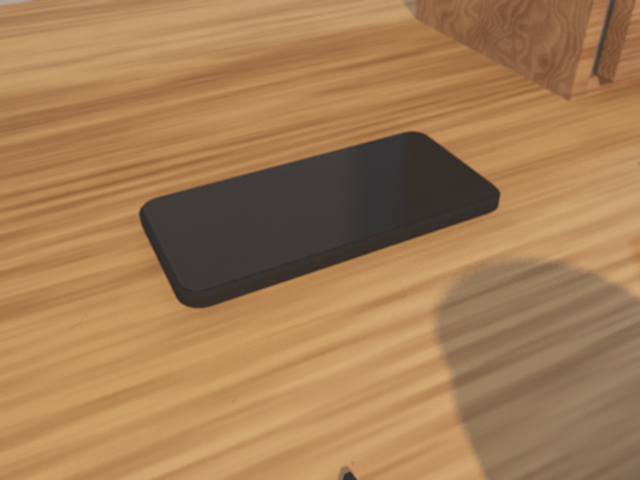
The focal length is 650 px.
Between pixel column 11, row 209 and the phone located at column 309, row 215, the distance is 13.2 cm.
The distance between the camera and the phone located at column 309, row 215 comes out to 26.1 cm.
Of pixel column 319, row 262 and pixel column 443, row 162, nearest the camera position is pixel column 319, row 262.
The camera is separated from pixel column 11, row 209 by 28.2 cm.
From the camera's viewpoint, the farther of pixel column 288, row 129 and pixel column 261, row 182 is pixel column 288, row 129.
The estimated distance from pixel column 319, row 262 to pixel column 289, row 221 is 2.5 cm.
The direct distance between pixel column 288, row 129 and pixel column 347, row 152 works out to 4.9 cm.
